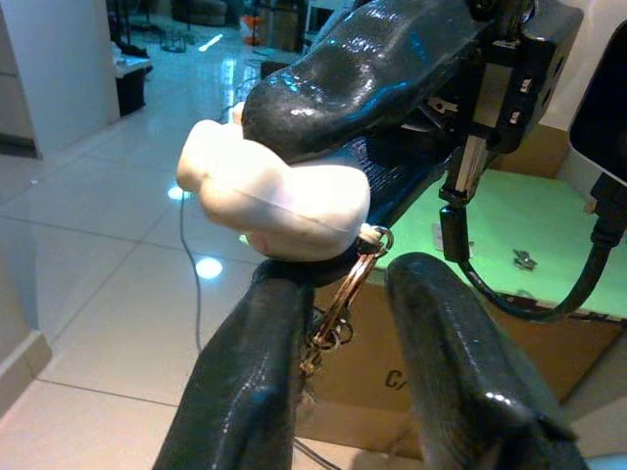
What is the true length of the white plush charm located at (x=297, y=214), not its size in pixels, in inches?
About 1.5 inches.

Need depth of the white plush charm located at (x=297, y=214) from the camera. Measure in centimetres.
Roughly 7.2 centimetres.

